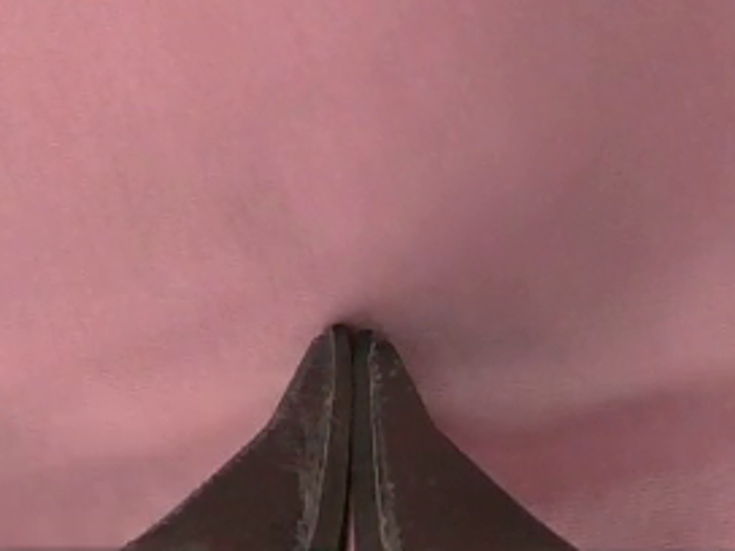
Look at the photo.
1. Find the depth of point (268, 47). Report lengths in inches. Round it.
Roughly 6 in
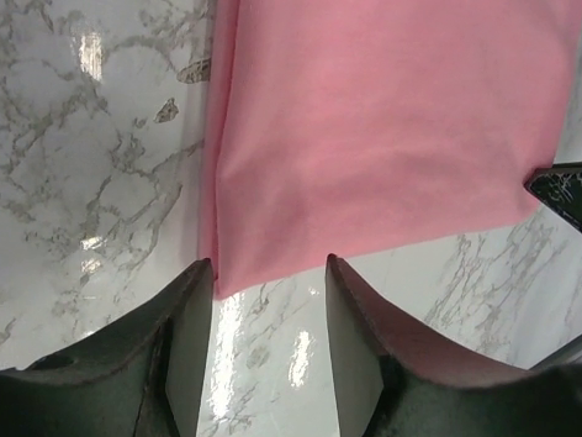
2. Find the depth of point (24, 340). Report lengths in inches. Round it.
Roughly 6 in
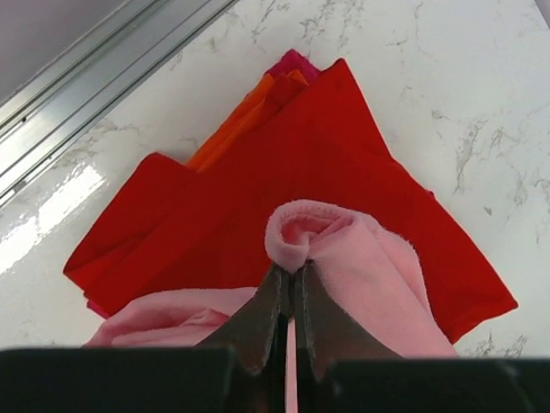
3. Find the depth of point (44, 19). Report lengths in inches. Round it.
Roughly 10 in
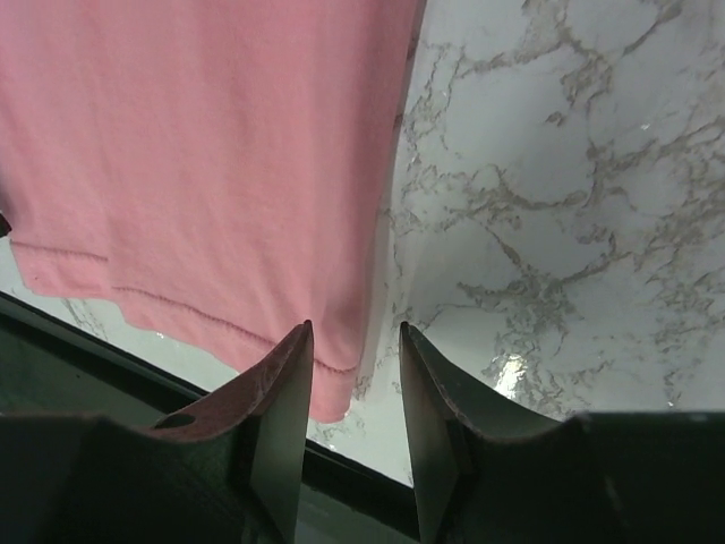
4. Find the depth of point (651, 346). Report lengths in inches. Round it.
Roughly 5 in
